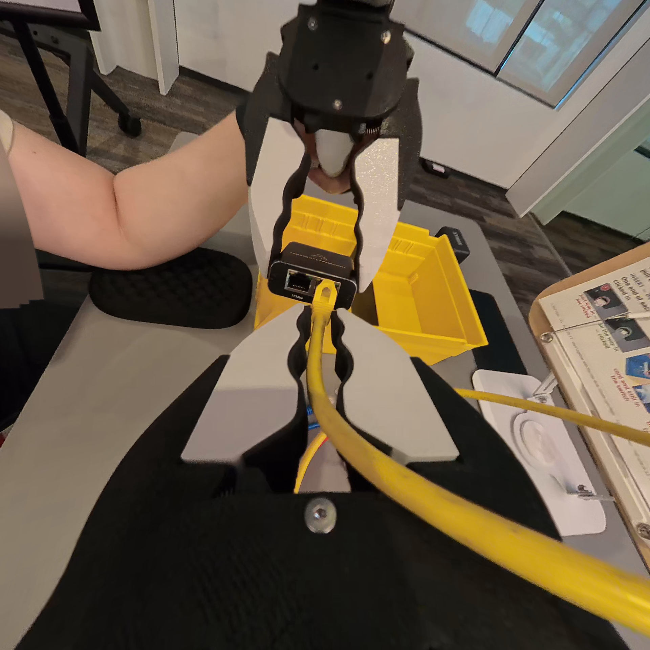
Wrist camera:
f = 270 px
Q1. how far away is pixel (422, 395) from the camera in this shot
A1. 8.0 cm

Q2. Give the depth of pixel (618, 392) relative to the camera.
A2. 28.3 cm

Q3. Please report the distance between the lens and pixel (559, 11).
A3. 198.6 cm

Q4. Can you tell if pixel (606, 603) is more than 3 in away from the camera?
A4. No

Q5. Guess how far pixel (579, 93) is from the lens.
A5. 233.4 cm

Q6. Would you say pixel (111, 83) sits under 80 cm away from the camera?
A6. No

